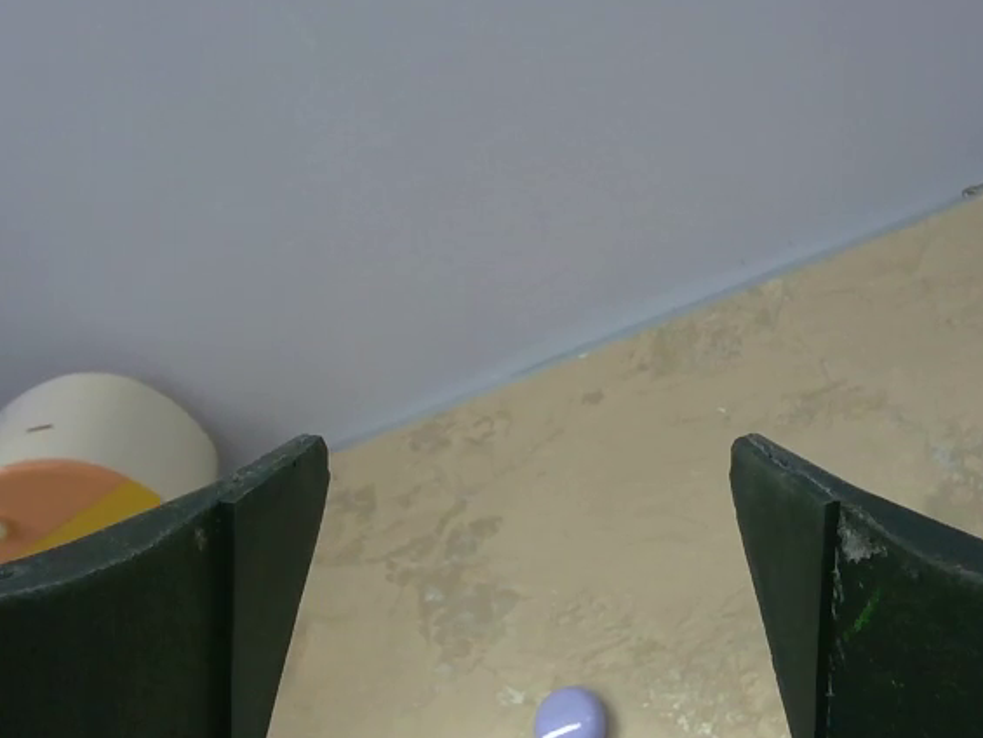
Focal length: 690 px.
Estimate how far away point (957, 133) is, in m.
0.60
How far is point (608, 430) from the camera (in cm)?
63.5
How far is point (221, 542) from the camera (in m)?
0.10
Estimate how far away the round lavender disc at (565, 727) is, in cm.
46.0
